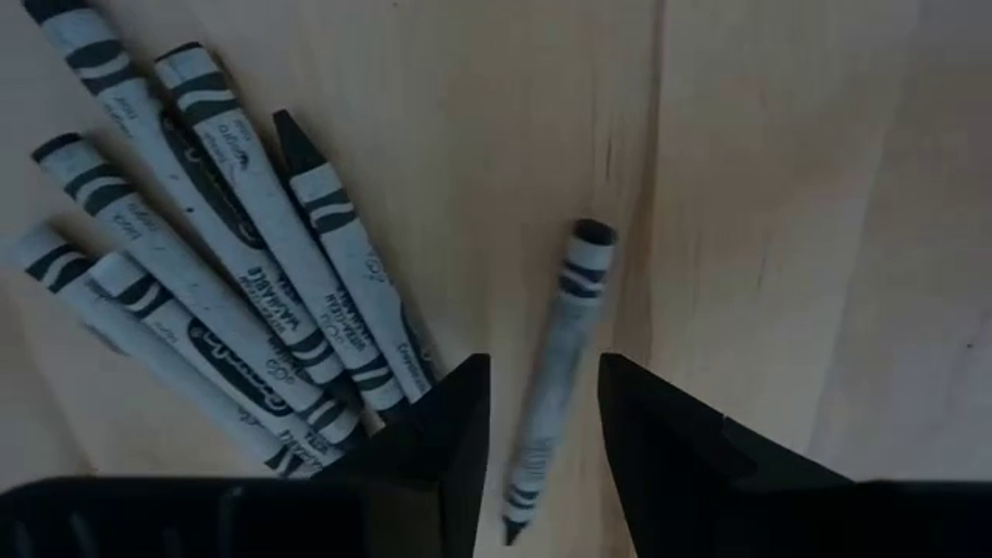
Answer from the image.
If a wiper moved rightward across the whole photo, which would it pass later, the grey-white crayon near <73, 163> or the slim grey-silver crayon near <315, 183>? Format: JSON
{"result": "the slim grey-silver crayon"}

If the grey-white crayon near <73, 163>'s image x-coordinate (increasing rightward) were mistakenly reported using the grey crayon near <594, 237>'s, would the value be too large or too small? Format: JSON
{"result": "too large"}

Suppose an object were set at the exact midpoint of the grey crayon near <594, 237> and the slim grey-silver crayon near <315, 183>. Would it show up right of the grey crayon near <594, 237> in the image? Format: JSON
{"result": "no"}

